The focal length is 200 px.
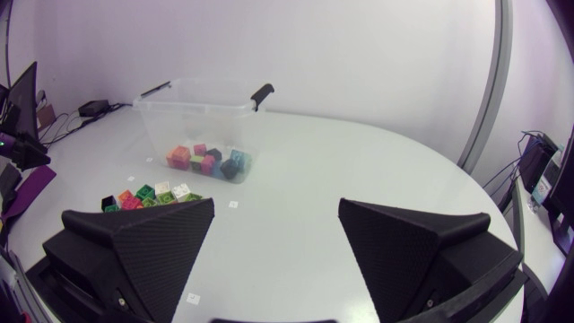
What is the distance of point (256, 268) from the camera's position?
0.27m

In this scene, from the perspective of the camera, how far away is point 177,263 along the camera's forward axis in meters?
0.06

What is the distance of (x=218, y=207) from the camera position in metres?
0.36

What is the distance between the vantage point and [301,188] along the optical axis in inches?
16.45

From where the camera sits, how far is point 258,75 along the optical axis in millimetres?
701

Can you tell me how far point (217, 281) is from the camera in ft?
0.79

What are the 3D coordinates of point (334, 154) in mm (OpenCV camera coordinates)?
(149, 9, 528)

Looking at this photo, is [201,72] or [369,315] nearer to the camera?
[369,315]

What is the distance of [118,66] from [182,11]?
0.48 meters

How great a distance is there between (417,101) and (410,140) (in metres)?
0.16

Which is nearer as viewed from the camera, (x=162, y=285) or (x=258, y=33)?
(x=162, y=285)

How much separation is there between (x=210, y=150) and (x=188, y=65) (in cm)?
52.5

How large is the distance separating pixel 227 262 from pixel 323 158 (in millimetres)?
343

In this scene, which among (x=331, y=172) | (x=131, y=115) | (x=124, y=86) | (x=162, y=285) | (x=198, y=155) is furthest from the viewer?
(x=124, y=86)

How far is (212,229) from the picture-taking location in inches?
12.60

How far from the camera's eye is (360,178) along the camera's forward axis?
17.64 inches

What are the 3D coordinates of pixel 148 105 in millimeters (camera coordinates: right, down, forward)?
(-255, -90, 334)

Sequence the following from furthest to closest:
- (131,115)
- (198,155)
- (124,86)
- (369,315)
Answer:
(124,86)
(131,115)
(198,155)
(369,315)

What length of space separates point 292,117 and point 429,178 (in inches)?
19.36

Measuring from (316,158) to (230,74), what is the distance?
0.46 m

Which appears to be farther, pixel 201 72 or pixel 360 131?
pixel 201 72

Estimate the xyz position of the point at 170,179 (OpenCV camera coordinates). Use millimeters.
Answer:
(-247, 65, 418)

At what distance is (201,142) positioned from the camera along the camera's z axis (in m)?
0.37
